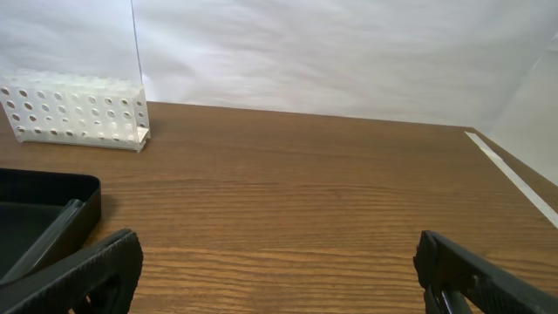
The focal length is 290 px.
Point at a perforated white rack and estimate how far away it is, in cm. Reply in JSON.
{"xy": [66, 108], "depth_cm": 40.8}
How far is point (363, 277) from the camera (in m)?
0.296
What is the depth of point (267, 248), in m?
0.314
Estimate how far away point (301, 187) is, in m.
0.413
